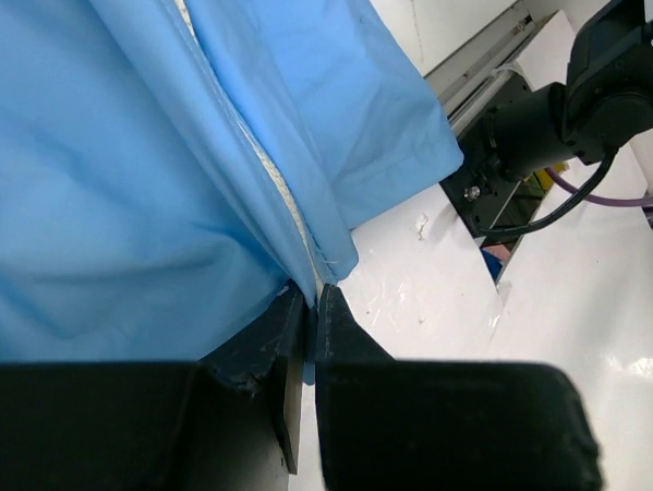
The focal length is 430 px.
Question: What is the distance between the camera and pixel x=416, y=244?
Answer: 0.297m.

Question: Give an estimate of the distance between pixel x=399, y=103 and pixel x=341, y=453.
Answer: 0.223m.

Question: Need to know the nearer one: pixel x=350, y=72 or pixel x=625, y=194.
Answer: Pixel x=350, y=72.

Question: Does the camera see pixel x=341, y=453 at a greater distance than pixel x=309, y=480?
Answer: Nope.

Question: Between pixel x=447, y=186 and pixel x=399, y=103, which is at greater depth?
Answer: Pixel x=447, y=186.

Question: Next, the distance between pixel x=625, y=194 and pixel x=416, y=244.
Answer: 0.419m.

